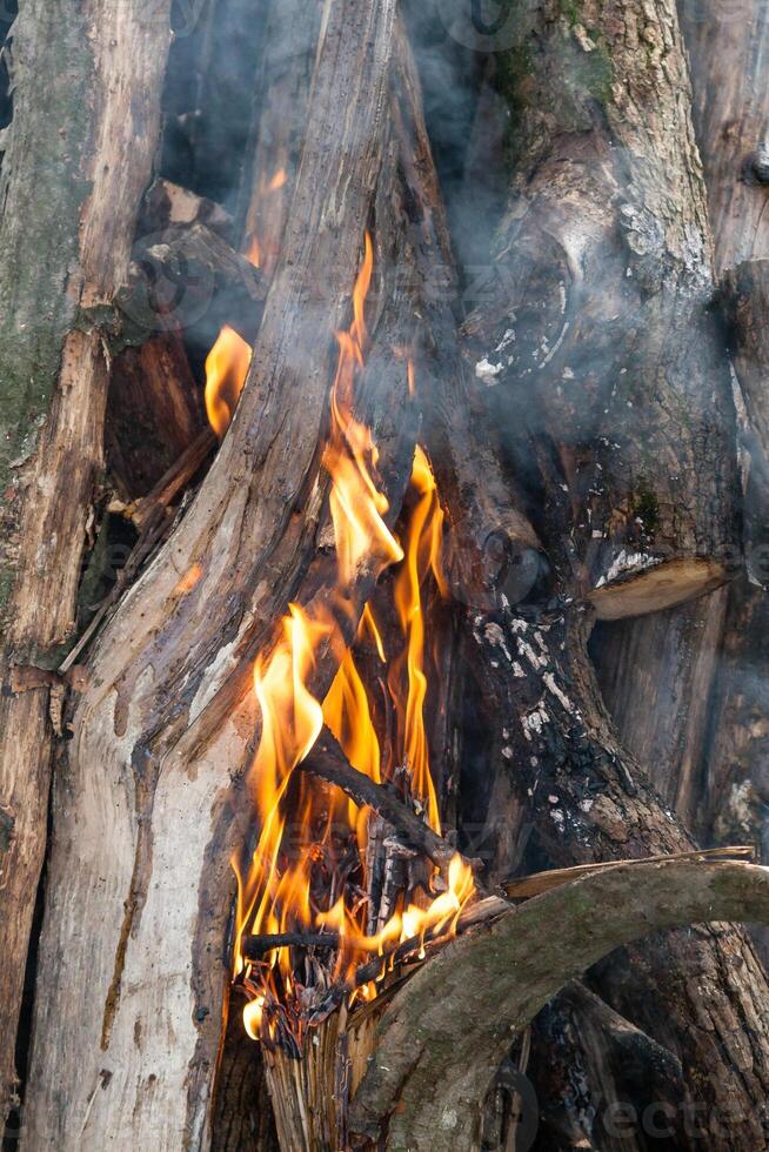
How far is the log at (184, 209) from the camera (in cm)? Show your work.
Endpoints: (138, 221), (231, 219)
Real size ≈ 25.7 cm
Apparent size = √((231 − 138)² + (221 − 219)²) = 93 px
Focal length ≈ 1050 px
Depth = focal length × real size / apparent size = 1050 × 25.7 / 93 = 290.2 cm
